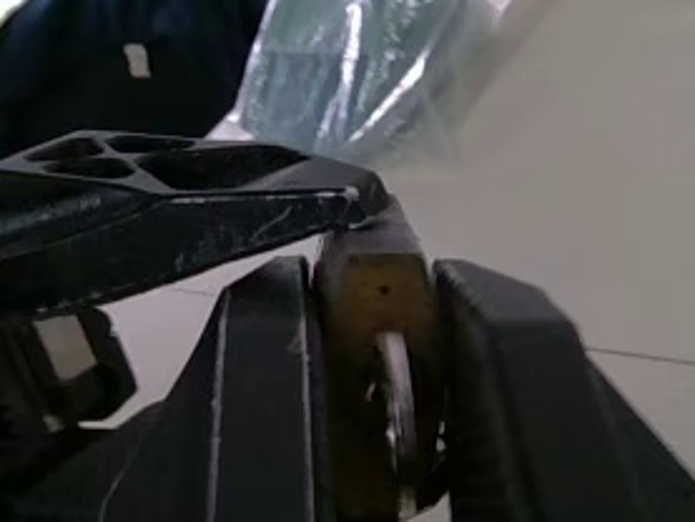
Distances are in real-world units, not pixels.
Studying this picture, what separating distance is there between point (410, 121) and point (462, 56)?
46mm

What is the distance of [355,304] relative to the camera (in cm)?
9.1

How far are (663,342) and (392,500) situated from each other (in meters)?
0.25

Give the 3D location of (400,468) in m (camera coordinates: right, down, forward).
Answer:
(0.004, 0.018, 0.087)

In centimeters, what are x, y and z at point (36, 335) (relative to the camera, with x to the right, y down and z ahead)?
(-4.5, 1.1, 14.0)

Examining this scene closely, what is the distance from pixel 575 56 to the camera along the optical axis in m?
0.49

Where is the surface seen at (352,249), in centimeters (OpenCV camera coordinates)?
(0.0, -0.1, 9.5)

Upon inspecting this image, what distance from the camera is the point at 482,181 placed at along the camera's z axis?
46.1cm

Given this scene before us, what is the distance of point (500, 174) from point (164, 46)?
0.63 meters

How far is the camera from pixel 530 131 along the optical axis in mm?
468

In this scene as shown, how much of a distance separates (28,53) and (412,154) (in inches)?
29.28

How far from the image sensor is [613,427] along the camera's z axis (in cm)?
7.1

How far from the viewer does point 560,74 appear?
19.29 inches

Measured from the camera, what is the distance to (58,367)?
145 mm

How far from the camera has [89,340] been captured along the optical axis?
0.517 ft

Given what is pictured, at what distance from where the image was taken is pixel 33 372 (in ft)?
0.45
